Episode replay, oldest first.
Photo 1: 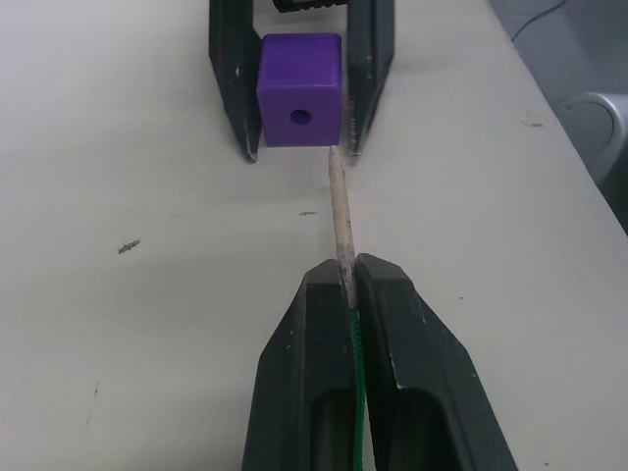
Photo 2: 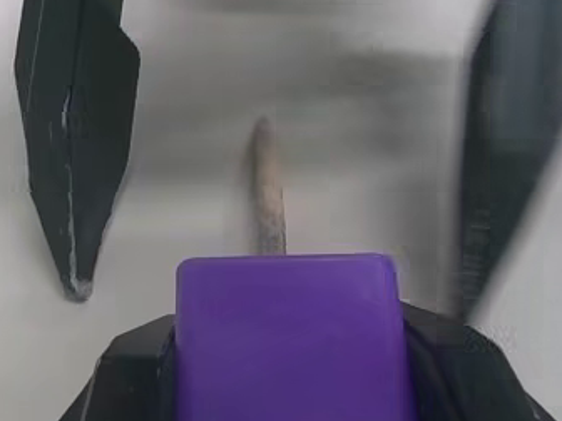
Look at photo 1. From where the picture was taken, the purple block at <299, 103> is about 13 centimeters away.
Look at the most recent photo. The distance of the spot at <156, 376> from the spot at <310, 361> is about 2 centimeters.
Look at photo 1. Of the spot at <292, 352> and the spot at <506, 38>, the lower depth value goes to the spot at <292, 352>.
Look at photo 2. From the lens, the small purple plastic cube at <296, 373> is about 8 centimeters away.
